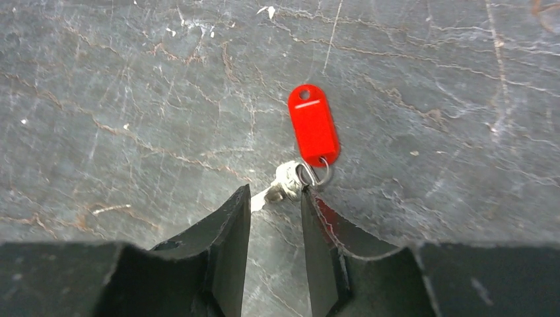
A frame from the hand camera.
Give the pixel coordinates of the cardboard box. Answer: not found
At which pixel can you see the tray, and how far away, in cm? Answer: not in frame
